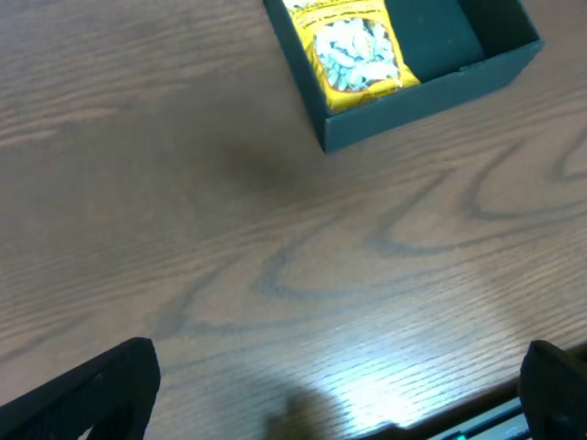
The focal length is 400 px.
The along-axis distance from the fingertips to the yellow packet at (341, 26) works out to 35 centimeters.
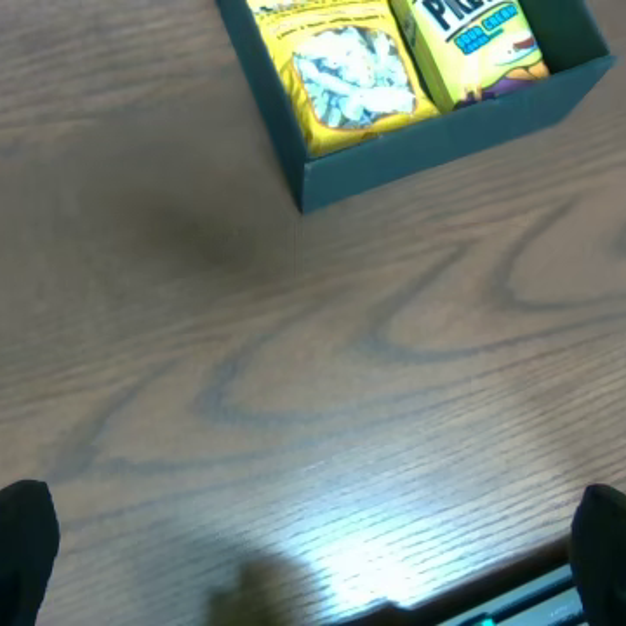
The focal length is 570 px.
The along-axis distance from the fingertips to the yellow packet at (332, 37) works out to 35 centimeters.
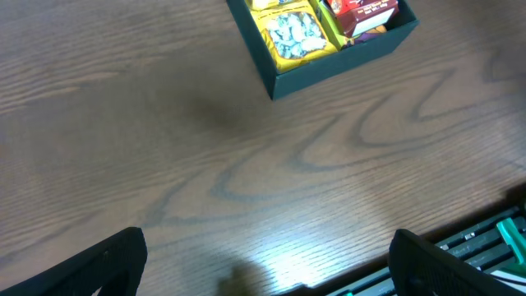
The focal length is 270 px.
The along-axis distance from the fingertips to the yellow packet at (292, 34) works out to 33 centimeters.
